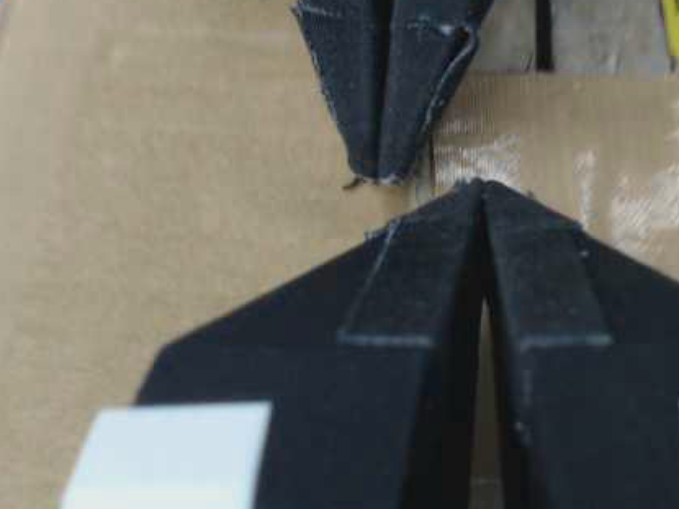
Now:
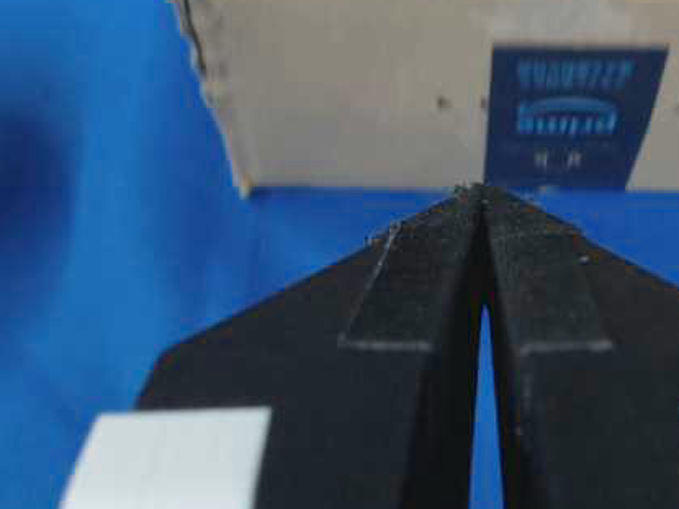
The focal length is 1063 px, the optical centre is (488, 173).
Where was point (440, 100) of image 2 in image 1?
out of view
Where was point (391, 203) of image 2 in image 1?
out of view
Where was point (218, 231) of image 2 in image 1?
out of view
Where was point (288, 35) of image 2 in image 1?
out of view
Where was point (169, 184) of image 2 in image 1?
out of view
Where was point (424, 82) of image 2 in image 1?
out of view
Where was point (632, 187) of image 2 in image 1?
out of view
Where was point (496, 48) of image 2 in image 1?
out of view
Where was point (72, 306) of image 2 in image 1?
out of view
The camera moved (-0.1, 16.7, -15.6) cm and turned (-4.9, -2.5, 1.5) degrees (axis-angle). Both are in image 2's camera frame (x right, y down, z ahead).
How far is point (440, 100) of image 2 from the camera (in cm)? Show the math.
Match in image 1: out of view, so can't triangulate
Depth by eye ≈ 30.5 cm
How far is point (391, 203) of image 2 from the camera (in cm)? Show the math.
Match in image 1: out of view, so can't triangulate
Depth by eye ≈ 35.0 cm
